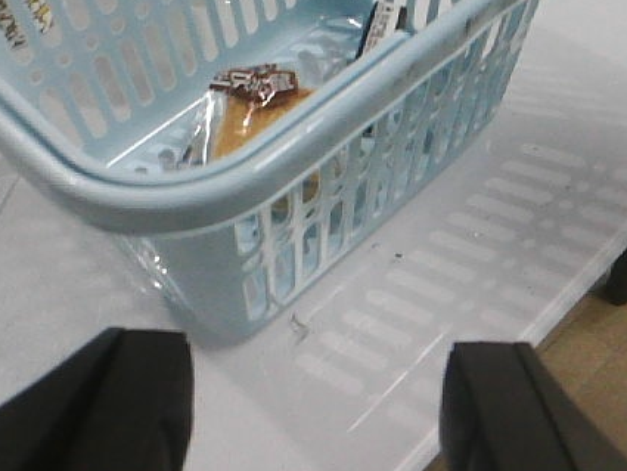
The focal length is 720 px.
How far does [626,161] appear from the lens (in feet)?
1.547

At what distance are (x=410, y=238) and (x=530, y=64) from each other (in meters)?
0.177

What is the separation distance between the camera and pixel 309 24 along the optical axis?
544mm

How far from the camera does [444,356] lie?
1.329 feet

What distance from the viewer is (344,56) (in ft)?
1.735

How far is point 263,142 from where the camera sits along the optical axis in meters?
0.256

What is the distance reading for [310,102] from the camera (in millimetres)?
267

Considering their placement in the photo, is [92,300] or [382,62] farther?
[92,300]

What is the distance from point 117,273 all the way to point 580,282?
0.277m

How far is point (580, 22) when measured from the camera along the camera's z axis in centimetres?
54.4

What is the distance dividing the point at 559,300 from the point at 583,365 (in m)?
0.879

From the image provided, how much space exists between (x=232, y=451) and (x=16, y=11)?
0.839 feet

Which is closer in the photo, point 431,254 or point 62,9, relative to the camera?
point 62,9

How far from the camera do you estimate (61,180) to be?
250 mm

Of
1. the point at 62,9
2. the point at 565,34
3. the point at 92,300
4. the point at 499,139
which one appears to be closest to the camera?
the point at 62,9

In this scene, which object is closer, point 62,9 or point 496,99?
point 62,9

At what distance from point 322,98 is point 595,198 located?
10.22 inches

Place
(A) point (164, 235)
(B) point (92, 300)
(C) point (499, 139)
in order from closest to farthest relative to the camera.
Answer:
(A) point (164, 235)
(B) point (92, 300)
(C) point (499, 139)

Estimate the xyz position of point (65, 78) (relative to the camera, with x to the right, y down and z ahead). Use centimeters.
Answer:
(-14.5, -9.2, 42.6)

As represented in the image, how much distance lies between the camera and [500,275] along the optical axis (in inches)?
16.94

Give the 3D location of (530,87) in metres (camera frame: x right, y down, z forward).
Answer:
(0.154, -0.105, 0.512)

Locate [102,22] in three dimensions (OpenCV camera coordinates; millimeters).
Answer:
(-123, -124, 422)

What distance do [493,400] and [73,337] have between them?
36.6 centimetres
